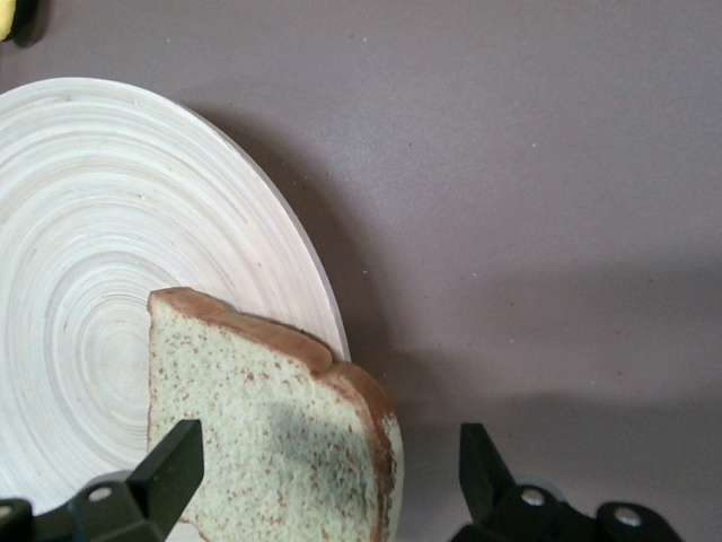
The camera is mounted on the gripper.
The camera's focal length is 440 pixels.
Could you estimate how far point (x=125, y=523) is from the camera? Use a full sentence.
In camera coordinates, point (x=125, y=523) has a depth of 0.094 m.
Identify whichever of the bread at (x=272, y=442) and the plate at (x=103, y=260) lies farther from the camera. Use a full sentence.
When the bread at (x=272, y=442) and the plate at (x=103, y=260) are compared by camera distance, the farther is the plate.
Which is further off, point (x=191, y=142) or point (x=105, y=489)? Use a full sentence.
Ranking point (x=191, y=142) and point (x=105, y=489) by depth, the farther comes out as point (x=191, y=142).
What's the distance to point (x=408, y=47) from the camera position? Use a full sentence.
From the lens, point (x=408, y=47) is about 0.190 m away.
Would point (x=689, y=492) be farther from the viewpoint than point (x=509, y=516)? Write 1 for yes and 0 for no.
1
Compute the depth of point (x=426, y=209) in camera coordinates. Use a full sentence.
Seen from the camera, point (x=426, y=209) lies at a depth of 0.194 m.
